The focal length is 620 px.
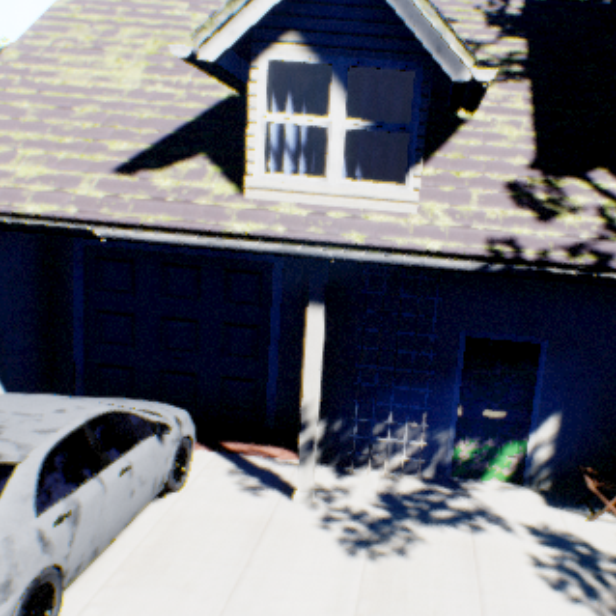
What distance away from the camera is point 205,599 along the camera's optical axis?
617 cm

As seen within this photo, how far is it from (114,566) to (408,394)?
4.21 m

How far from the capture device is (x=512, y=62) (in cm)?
969

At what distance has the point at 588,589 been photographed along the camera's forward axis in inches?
248

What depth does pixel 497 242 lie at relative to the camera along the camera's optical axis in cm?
700

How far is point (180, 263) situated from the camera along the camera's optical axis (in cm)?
1061

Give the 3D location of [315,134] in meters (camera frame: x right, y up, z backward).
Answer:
(0.15, 2.15, -7.76)

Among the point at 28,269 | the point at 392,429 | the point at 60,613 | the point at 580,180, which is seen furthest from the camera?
the point at 28,269

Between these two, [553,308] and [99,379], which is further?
[99,379]

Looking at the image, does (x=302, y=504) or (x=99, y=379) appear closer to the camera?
(x=302, y=504)

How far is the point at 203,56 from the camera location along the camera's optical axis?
7.11 meters

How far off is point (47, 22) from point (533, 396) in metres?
10.0

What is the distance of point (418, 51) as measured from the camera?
280 inches

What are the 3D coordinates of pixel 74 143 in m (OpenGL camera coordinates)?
(-3.01, 2.17, -8.78)

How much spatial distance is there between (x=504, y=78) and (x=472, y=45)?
1131 mm

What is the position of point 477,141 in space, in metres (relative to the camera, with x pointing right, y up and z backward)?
(2.38, 2.29, -8.32)

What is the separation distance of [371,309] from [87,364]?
5.32 m

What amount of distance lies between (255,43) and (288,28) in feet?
1.40

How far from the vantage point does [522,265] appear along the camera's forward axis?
691 cm

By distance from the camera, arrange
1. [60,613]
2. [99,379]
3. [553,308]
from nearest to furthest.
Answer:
[60,613] → [553,308] → [99,379]

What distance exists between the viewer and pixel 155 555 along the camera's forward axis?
6916 mm

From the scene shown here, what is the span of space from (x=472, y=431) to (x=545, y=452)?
1.11m

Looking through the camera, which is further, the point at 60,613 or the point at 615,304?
the point at 615,304
